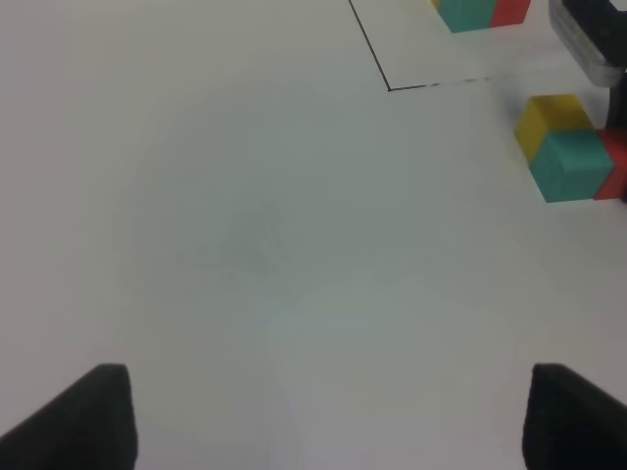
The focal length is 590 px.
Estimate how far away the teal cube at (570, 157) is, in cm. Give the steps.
True size ≈ 5.3 cm
Opposite edges: (568, 131), (575, 200)
Apparent size = √((575 − 568)² + (200 − 131)²) = 69 px
Depth = focal length × true size ÷ apparent size = 590 × 5.3 ÷ 69 = 45.3 cm
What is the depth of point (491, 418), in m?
0.365
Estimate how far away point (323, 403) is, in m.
0.367
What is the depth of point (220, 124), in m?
0.504
